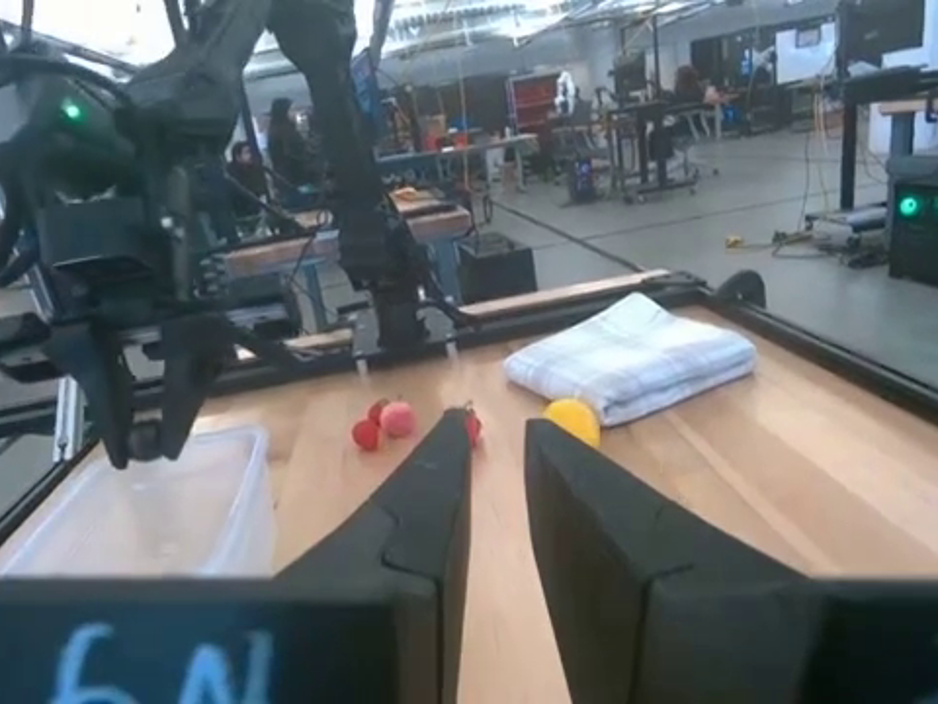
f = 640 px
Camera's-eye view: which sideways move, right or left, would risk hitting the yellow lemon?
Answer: right
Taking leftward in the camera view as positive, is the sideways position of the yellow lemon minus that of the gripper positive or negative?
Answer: negative
